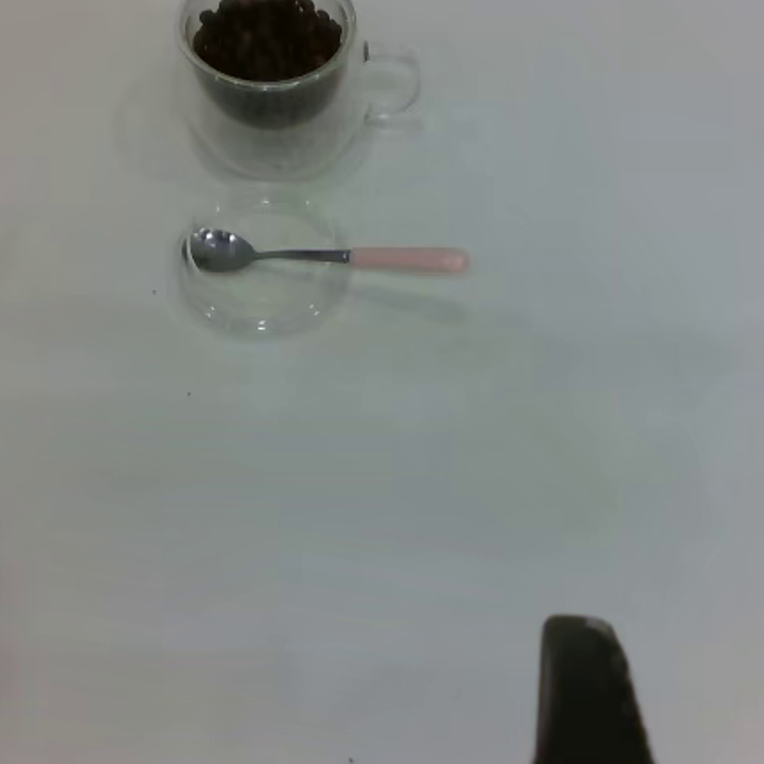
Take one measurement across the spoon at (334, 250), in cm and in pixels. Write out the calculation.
Real size ≈ 13.9 cm
Edge pixels: (184, 250), (460, 250)
Apparent size = 460 - 184 = 276 px
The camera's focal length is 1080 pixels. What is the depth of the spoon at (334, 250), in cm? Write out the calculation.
Depth = focal length · real size / apparent size = 1080 · 13.9 / 276 = 54.4 cm
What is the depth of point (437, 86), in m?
0.60
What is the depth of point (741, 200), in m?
0.57
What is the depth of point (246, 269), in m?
0.55
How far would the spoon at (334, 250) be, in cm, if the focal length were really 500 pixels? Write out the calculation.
Depth = focal length · real size / apparent size = 500 · 13.9 / 276 = 25.2 cm
